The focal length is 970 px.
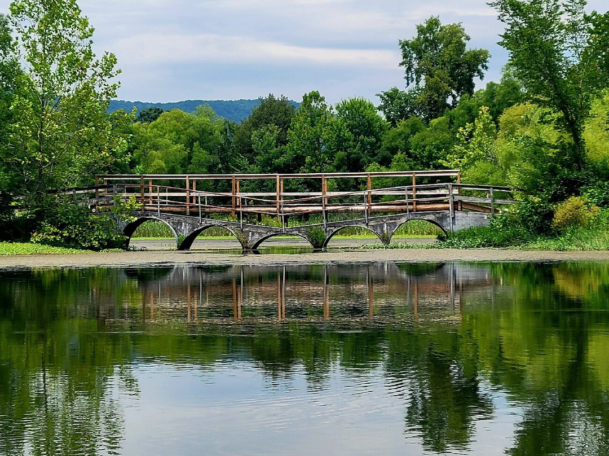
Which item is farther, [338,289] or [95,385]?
[338,289]

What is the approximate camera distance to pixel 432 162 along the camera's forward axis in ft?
217

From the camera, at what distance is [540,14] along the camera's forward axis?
122 ft

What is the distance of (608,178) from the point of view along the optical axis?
37219mm

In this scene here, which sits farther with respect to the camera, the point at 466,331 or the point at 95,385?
the point at 466,331

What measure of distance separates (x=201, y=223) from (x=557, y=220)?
47.1ft

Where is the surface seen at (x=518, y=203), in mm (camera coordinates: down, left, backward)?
(-950, -8290, -37438)

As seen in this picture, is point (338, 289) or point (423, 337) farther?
point (338, 289)

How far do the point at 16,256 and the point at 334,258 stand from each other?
1180 cm

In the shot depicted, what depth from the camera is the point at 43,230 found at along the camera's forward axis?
39031 mm

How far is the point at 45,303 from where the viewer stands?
17.9 m

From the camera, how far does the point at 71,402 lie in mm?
8922

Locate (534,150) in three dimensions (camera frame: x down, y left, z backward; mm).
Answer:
(-3004, -8969, -37719)

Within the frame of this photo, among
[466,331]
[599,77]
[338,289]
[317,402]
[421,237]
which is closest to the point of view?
[317,402]

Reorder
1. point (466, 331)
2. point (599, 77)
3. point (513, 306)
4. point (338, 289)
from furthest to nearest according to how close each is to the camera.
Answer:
1. point (599, 77)
2. point (338, 289)
3. point (513, 306)
4. point (466, 331)

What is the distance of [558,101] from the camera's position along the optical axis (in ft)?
122

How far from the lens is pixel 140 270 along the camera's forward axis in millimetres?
27719

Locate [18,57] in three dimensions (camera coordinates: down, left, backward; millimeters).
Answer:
(-7196, 12113, -40906)

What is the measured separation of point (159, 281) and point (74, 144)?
1785cm

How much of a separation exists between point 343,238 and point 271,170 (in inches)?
819

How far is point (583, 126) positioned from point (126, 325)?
28.0 meters

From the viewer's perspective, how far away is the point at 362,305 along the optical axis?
16.8 m

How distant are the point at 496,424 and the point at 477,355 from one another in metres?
3.28
